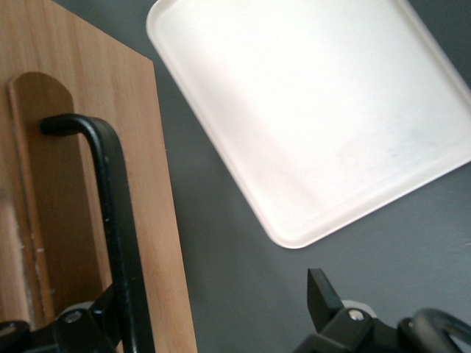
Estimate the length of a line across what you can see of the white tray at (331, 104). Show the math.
Actual size ≈ 28.0 cm
Opposite edges: (212, 141), (417, 18)
Apparent size = sqrt((417 - 212)^2 + (141 - 18)^2) = 239 px
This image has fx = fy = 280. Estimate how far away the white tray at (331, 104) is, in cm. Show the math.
Depth = focal length * actual size / apparent size = 280 * 28.0 / 239 = 32.8 cm
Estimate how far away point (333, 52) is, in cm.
33.9
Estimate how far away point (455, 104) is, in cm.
30.9
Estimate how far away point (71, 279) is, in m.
0.13
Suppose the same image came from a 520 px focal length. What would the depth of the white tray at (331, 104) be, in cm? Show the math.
Depth = focal length * actual size / apparent size = 520 * 28.0 / 239 = 60.9 cm
